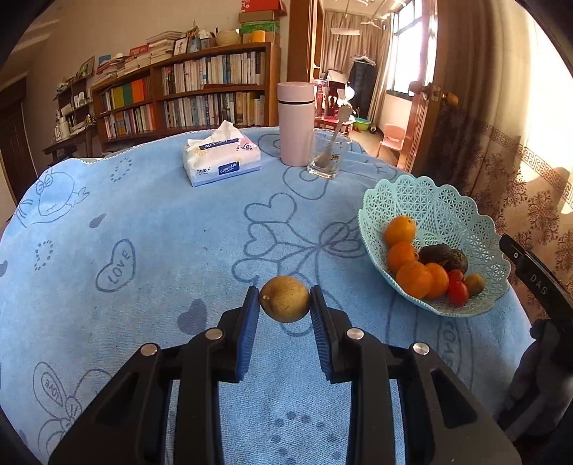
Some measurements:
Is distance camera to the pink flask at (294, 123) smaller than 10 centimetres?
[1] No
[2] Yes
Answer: 1
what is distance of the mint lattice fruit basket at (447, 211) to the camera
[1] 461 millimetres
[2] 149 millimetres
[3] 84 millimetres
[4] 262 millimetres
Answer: 4
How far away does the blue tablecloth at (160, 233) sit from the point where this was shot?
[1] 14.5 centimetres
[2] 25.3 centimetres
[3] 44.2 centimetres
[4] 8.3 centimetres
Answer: 2
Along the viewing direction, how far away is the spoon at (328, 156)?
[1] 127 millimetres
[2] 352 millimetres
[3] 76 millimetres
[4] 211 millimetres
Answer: 2
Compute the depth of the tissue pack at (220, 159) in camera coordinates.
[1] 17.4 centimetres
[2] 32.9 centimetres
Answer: 2
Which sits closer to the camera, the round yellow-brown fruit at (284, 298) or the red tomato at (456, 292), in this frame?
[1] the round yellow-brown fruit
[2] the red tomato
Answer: 1
